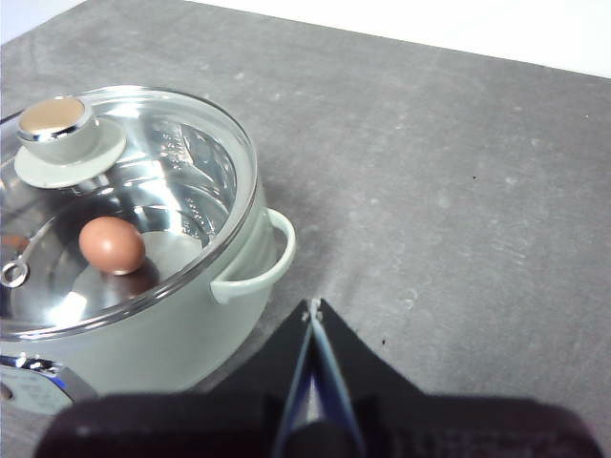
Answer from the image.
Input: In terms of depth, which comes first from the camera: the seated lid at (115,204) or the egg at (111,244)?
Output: the egg
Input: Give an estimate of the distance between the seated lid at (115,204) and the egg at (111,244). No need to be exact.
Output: 8 cm
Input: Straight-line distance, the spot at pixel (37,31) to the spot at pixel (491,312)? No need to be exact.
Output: 87 cm
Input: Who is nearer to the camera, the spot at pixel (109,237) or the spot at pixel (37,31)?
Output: the spot at pixel (109,237)
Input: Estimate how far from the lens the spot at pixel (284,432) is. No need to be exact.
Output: 8 cm
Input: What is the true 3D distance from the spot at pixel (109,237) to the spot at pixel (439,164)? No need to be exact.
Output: 36 cm
